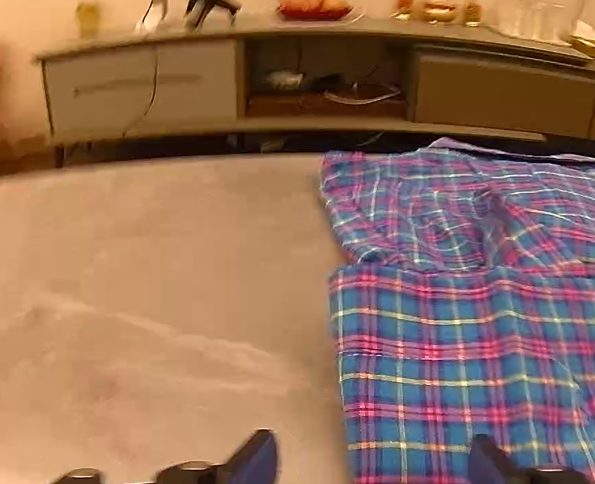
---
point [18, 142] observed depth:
175 cm
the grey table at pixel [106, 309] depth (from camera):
24 cm
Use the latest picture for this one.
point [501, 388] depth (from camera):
19 cm
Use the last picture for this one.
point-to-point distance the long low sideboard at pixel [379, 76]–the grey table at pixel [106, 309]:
147 cm
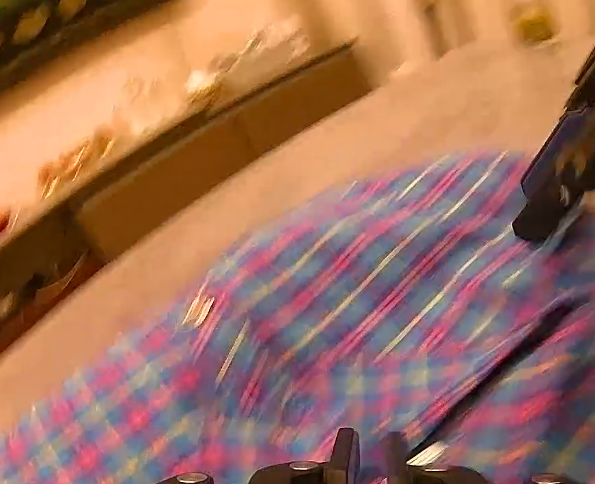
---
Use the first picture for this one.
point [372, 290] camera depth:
24 cm
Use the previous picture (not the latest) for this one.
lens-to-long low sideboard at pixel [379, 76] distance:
156 cm
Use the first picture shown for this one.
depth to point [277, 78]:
152 cm
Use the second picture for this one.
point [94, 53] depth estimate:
167 cm
